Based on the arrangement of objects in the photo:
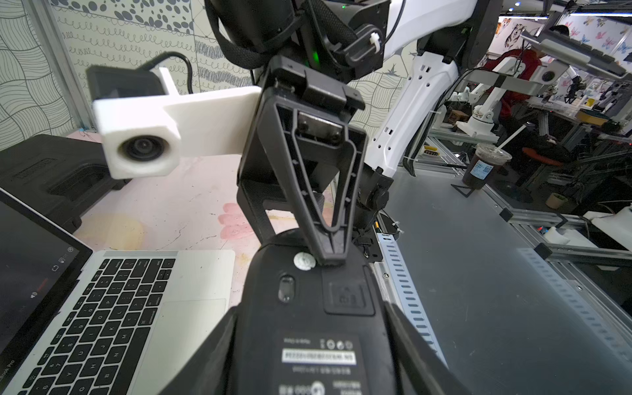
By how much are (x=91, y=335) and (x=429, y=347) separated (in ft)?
1.270

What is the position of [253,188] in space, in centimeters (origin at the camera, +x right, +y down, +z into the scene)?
(-4.1, -0.3, 15.7)

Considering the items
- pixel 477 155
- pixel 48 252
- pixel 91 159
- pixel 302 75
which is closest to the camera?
pixel 302 75

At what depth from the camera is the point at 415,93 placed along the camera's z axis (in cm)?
36.6

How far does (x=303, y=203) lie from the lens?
0.333ft

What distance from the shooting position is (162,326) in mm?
293

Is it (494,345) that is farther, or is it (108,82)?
(494,345)

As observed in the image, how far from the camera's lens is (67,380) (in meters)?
0.239

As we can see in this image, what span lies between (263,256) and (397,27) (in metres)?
0.255

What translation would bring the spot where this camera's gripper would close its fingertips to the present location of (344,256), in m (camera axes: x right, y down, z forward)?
(0.014, -0.024, 0.002)

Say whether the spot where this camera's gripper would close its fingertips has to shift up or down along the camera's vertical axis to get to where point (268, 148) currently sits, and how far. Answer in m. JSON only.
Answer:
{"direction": "up", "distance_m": 0.072}

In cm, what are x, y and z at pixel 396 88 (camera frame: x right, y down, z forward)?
(24.7, -28.2, 64.4)

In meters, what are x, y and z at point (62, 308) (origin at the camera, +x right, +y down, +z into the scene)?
(-0.323, 0.141, 0.287)

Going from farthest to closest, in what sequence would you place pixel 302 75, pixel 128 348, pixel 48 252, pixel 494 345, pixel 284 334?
pixel 494 345 > pixel 48 252 > pixel 128 348 > pixel 302 75 > pixel 284 334

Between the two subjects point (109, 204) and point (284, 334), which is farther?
point (109, 204)

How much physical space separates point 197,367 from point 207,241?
1.277 feet

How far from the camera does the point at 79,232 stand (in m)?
0.381

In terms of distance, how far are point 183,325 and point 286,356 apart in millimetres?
310

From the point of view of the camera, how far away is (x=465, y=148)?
1.106 m

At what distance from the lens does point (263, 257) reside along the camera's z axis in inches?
3.77

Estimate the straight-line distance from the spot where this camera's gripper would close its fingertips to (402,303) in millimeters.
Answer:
356

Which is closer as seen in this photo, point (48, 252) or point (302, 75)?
point (302, 75)

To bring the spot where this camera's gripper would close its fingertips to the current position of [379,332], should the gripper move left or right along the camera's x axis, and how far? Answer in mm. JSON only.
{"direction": "right", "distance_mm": 23}

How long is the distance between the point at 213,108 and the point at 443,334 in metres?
0.439

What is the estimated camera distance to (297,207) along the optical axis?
10.2cm

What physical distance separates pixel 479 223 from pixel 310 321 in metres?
0.707

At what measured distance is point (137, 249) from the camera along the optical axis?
14.86 inches
